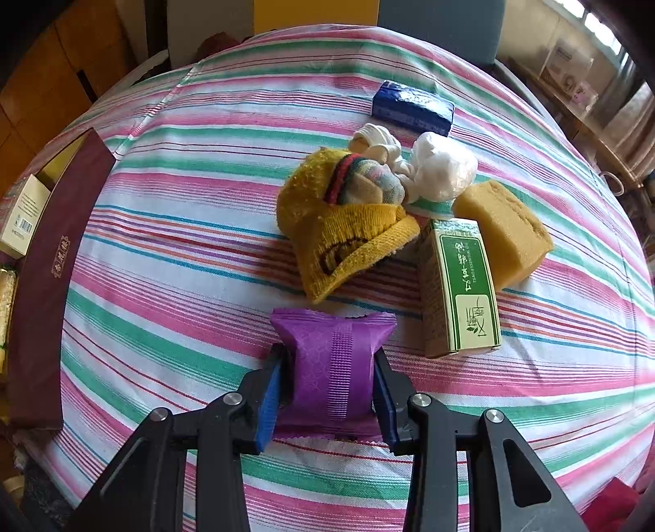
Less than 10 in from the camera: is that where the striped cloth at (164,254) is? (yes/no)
yes
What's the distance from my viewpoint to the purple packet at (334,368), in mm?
Roughly 89 mm from the viewpoint.
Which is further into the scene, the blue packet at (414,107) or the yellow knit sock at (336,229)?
The more distant is the blue packet.
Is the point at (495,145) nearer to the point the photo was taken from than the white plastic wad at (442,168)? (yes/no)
no
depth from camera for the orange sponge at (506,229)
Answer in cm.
Its depth is about 11.7 cm.
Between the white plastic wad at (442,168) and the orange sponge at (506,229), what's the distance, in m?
Close to 0.052 m.
